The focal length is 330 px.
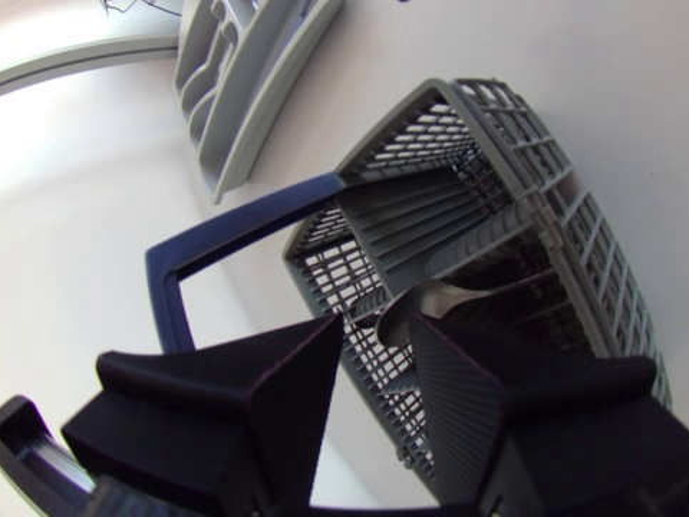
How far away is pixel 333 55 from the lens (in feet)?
0.882

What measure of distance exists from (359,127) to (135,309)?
0.577m

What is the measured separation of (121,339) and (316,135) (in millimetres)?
550

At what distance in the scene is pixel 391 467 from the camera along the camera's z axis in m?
0.459

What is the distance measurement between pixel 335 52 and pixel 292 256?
0.205m

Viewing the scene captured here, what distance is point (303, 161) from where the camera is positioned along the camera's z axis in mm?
354

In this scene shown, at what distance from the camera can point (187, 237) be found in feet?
0.322

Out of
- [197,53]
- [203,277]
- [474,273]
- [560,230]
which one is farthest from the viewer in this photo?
[203,277]

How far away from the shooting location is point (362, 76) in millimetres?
254

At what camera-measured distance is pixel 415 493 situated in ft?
1.438

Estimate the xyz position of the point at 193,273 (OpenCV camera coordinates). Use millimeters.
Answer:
(-52, 6, 103)

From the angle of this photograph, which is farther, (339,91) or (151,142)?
(151,142)

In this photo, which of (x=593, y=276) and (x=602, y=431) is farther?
(x=593, y=276)

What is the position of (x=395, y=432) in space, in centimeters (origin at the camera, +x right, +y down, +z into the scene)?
(3.0, 11.1, 18.3)

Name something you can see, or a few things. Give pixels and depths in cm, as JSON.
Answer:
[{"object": "blue handle", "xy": [217, 244], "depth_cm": 10.3}]

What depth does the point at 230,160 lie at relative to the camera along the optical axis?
1.231ft

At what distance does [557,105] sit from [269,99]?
0.896ft

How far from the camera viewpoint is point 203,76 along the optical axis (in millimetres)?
445
